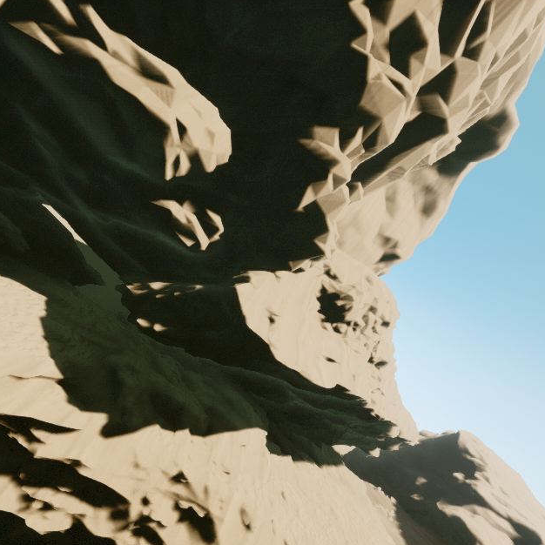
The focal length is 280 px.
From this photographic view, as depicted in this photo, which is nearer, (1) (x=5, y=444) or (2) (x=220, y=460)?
(1) (x=5, y=444)

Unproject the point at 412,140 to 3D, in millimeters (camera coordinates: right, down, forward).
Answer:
(8021, -7559, 15984)

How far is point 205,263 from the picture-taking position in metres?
16.7

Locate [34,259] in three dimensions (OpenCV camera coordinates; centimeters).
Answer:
(-1280, -67, 1507)

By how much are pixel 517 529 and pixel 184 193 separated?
67.8 metres

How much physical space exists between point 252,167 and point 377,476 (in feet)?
229

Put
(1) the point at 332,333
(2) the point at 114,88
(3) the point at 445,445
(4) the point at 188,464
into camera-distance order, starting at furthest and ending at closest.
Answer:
(3) the point at 445,445 → (1) the point at 332,333 → (4) the point at 188,464 → (2) the point at 114,88

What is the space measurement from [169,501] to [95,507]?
2.48 meters

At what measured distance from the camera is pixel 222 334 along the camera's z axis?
1177 centimetres

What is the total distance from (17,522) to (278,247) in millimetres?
14856

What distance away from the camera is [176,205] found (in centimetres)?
1237

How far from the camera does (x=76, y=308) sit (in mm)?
14538

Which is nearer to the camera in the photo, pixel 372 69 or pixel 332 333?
pixel 372 69

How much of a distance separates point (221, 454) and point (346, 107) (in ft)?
54.8

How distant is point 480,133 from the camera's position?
2322 centimetres

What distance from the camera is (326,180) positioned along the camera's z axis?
13209 mm

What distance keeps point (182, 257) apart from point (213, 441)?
9.61 meters

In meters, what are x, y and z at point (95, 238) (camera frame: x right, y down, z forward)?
(-10.74, -2.02, 16.97)

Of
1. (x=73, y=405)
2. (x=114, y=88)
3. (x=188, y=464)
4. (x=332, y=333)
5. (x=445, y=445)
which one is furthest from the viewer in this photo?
(x=445, y=445)

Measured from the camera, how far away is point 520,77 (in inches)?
800

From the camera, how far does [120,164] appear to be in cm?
1225

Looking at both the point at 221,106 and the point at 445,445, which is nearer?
the point at 221,106

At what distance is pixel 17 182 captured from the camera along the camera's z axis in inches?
552
